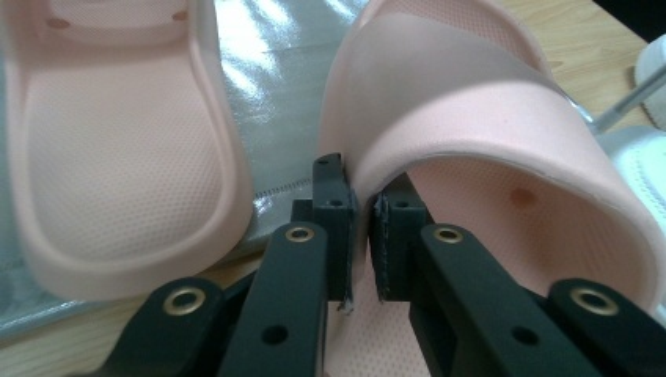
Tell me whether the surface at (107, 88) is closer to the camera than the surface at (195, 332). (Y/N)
N.
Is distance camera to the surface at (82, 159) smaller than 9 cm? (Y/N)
N.
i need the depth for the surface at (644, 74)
About 30.7 cm from the camera.
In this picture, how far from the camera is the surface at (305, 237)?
Somewhere near 7.4 cm.
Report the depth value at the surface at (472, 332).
5.1 cm or so.
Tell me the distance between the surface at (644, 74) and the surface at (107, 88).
Looks like 42.0 cm.
